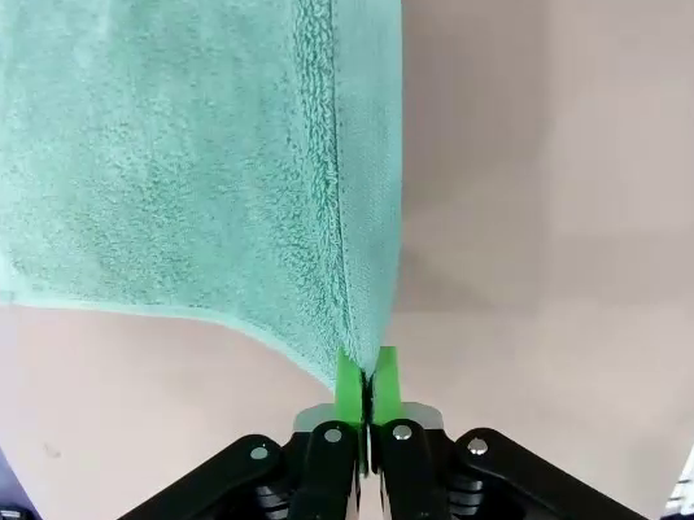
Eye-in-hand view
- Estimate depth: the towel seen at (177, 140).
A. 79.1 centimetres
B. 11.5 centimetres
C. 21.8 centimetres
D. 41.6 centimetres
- C
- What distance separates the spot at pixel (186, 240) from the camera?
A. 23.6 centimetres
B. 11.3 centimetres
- A
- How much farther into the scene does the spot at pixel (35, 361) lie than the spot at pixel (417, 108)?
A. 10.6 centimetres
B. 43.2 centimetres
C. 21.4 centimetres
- A
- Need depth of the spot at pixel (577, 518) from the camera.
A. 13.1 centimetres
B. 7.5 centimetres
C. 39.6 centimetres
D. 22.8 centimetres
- B
